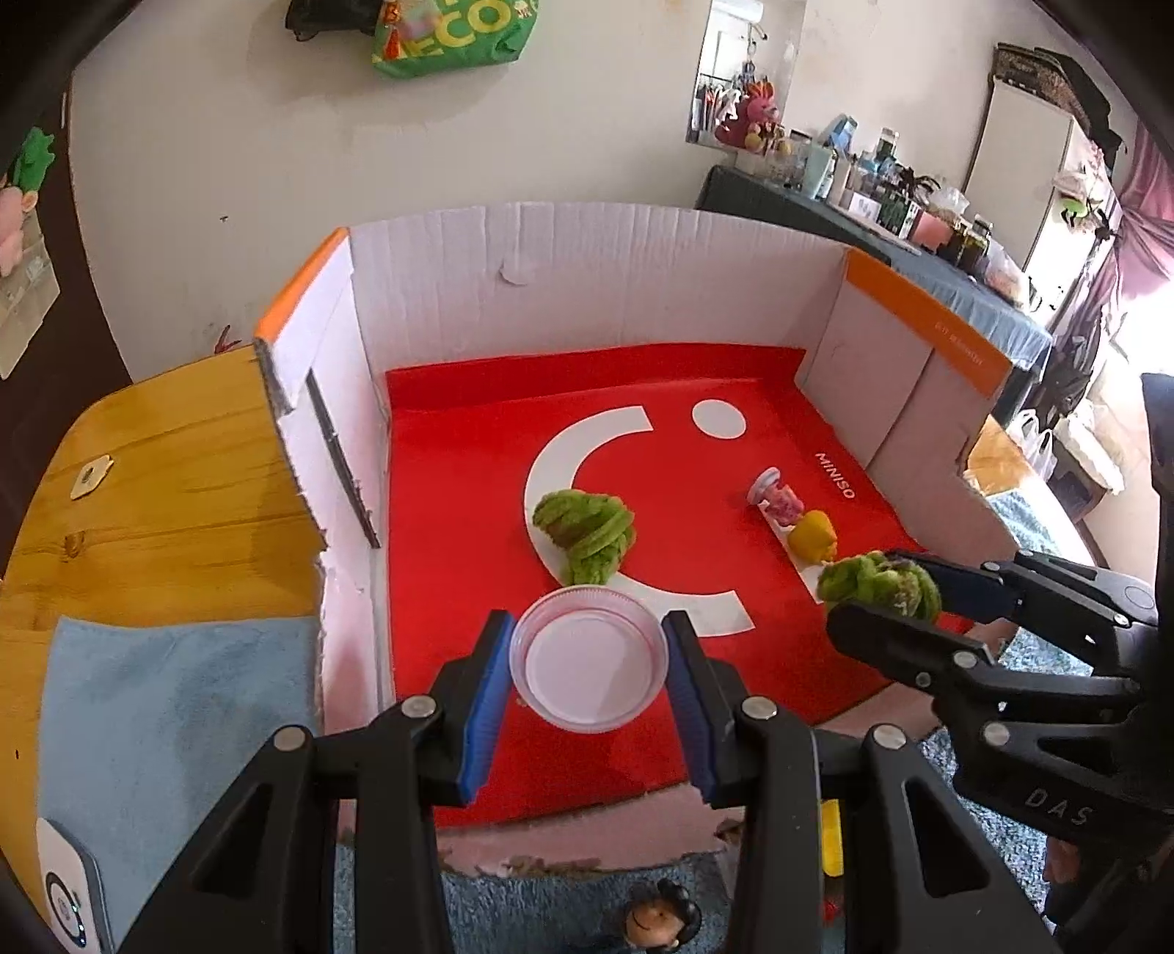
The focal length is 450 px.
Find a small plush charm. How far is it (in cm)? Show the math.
Position in the image: (593, 528)
Edge pixels: (568, 490), (612, 575)
Span in pixels = √((612 - 568)² + (575 - 490)²) = 96 px
Actual span ≈ 3.5 cm
Distance from the camera = focal length · actual span / span in pixels = 450 · 3.5 / 96 = 16.4 cm
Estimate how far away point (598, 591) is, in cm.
12.8
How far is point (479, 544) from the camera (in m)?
0.18
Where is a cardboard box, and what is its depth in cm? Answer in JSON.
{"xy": [467, 282], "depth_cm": 18.7}
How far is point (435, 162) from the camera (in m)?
0.80
